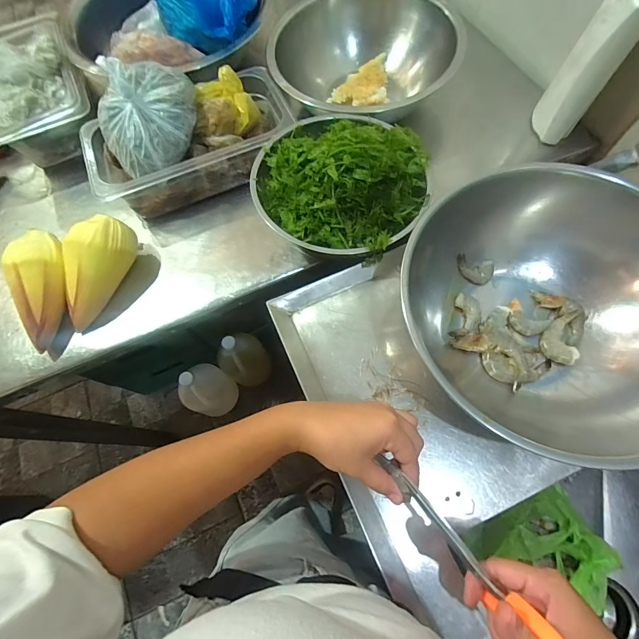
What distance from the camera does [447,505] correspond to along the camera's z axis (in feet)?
1.227

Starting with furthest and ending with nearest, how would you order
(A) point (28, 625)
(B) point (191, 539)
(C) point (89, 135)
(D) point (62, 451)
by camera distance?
1. (D) point (62, 451)
2. (B) point (191, 539)
3. (C) point (89, 135)
4. (A) point (28, 625)

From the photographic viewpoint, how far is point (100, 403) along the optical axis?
4.432 feet

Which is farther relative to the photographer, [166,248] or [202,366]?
[202,366]

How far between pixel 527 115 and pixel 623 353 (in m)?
0.488

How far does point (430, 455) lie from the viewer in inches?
15.55

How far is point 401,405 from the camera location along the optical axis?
0.412 meters

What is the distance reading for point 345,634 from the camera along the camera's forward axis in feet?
0.581

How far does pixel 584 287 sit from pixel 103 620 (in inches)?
21.29

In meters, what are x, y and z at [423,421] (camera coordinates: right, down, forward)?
(0.121, 0.119, 0.406)

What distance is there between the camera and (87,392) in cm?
139.5

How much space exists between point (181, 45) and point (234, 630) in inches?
31.51

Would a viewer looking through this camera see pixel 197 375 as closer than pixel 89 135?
No

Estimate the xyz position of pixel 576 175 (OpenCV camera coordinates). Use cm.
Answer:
(27.5, -15.5, 37.5)

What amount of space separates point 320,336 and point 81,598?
0.315 m

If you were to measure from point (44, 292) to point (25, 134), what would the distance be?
318 millimetres

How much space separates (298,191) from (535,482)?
0.443m

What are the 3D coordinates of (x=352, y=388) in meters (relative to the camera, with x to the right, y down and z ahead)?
(0.039, 0.083, 0.424)

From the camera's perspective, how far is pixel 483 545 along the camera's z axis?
0.556m

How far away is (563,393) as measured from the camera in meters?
0.394

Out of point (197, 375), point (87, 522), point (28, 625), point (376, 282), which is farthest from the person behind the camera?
point (197, 375)

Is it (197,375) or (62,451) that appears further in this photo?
(62,451)

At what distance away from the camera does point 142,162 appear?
1.731 feet
